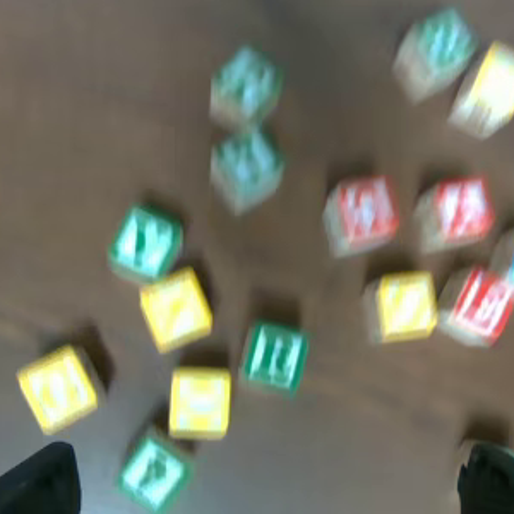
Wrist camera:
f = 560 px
Q1. gripper aperture needed for the yellow-edged block located at (405, 295)? Tell me briefly.
A1. Approximately 3.3 cm.

Q2. Estimate the yellow block located at (203, 382)'s real width, not how big it looks in the image. Tell me briefly.
A2. 3.0 cm, roughly.

Q3. Quick one: depth of the yellow block located at (203, 382)? Tell me briefly.
A3. The camera is 28.5 cm from the yellow block located at (203, 382).

